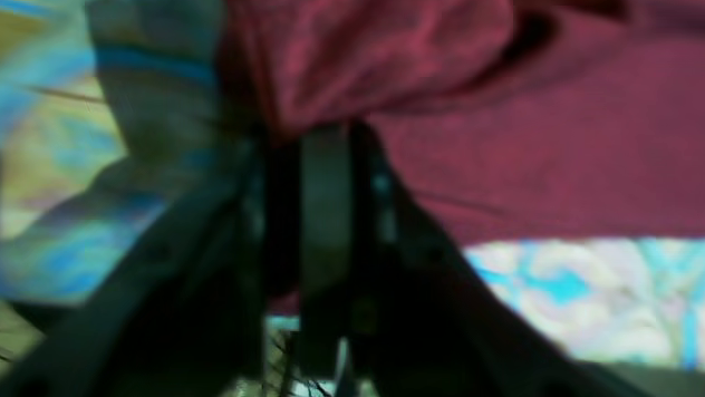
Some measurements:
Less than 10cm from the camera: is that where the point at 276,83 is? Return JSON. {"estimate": false}
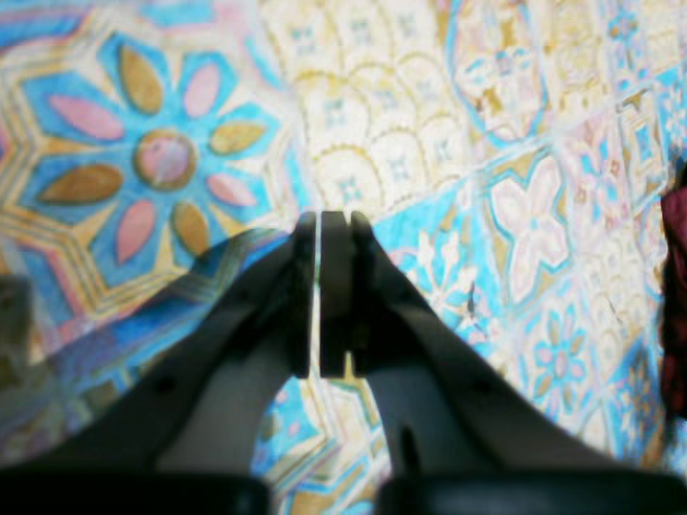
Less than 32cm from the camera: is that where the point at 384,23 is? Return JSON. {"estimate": true}
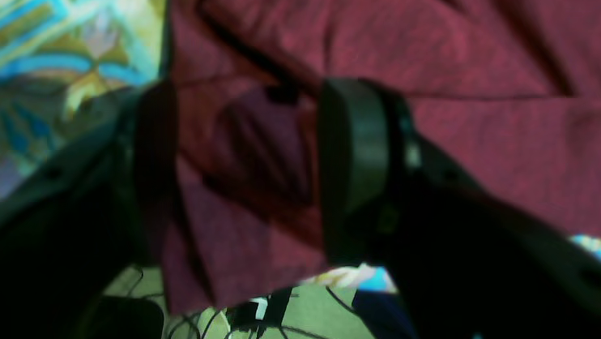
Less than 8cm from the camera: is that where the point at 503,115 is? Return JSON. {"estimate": false}
